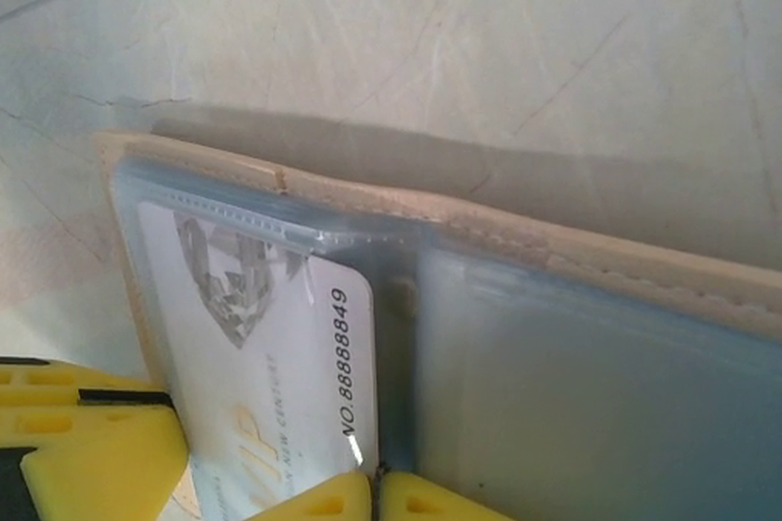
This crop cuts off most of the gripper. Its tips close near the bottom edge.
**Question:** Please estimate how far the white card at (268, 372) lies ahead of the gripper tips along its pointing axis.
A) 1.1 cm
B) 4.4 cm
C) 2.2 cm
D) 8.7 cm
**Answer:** C

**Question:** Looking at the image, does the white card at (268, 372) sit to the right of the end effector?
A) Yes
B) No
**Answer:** B

